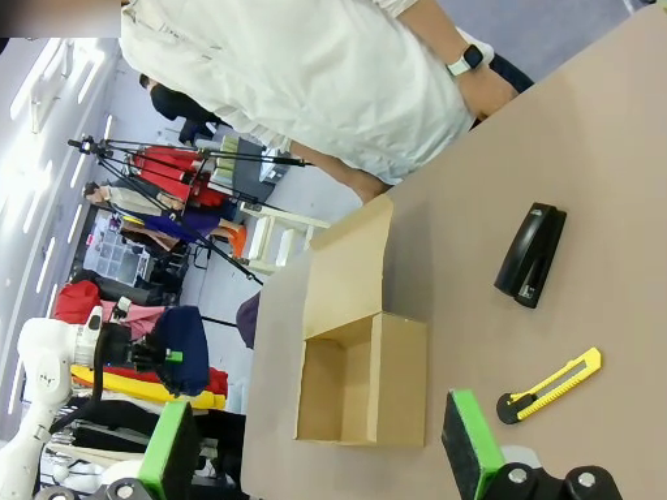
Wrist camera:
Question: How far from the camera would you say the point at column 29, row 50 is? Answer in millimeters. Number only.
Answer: 3336

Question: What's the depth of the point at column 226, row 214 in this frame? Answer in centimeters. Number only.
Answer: 459.5

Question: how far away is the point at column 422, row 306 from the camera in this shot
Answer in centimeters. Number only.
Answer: 70.4

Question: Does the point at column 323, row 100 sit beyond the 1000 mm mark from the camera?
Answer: No

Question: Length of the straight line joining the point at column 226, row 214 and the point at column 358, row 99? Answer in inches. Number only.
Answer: 158.4

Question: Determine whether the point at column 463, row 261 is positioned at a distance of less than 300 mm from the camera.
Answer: No

